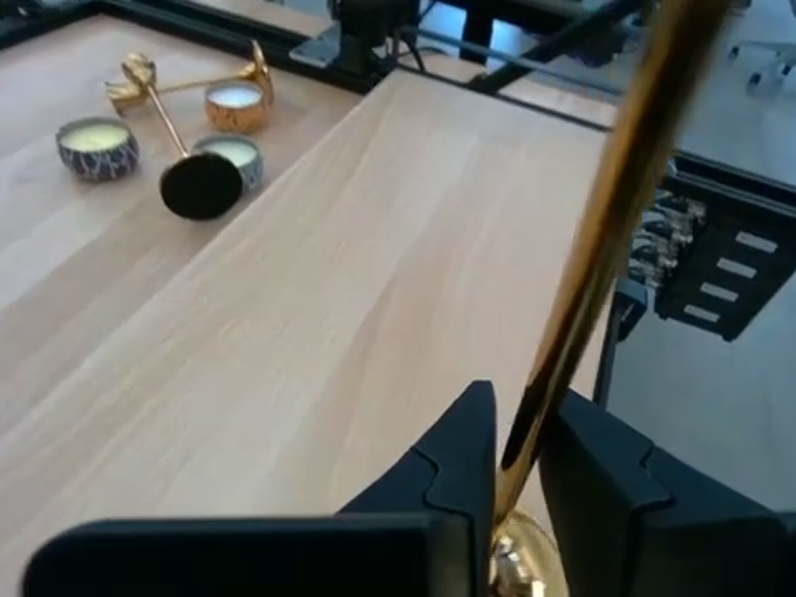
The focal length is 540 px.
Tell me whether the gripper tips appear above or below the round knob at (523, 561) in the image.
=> Above.
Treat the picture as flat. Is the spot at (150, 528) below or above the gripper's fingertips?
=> Below.
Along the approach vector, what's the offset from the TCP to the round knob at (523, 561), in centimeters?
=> 4.2 centimeters.
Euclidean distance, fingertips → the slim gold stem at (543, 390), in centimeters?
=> 2.4 centimeters.
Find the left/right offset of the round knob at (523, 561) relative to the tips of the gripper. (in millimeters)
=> 11 millimeters right.
